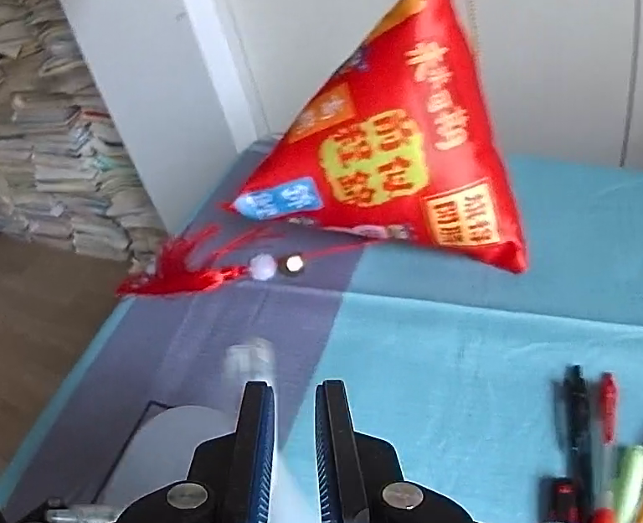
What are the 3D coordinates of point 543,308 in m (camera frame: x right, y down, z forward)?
(0.147, 0.030, 0.317)

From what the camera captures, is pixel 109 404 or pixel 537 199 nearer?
pixel 109 404

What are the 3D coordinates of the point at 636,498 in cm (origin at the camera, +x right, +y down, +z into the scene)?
(16.3, 12.0, 20.8)

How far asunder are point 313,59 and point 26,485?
0.60 metres

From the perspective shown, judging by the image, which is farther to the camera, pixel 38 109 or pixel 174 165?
pixel 38 109

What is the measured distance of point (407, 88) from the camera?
0.972 ft

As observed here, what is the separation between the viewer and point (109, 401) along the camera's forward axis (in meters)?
0.33

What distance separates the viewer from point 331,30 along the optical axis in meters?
0.62

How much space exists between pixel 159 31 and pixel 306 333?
510 millimetres

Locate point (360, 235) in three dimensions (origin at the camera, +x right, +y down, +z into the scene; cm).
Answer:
(3.0, -2.0, 39.9)

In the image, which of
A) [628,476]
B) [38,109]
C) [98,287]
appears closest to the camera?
[628,476]

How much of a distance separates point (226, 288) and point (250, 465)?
1.014 feet

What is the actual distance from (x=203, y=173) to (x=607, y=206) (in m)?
0.62

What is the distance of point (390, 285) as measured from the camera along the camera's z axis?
0.36m

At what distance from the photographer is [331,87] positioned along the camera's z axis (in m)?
0.32

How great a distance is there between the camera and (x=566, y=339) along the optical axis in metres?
0.30

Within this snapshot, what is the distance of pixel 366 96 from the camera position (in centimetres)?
30.6

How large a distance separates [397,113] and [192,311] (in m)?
0.21

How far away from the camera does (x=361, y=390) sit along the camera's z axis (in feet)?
1.00

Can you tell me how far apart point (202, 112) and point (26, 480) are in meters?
0.56

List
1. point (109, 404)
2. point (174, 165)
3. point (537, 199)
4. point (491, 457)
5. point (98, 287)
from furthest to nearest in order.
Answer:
point (98, 287), point (174, 165), point (537, 199), point (109, 404), point (491, 457)

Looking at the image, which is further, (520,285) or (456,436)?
(520,285)

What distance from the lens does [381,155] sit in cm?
31.0
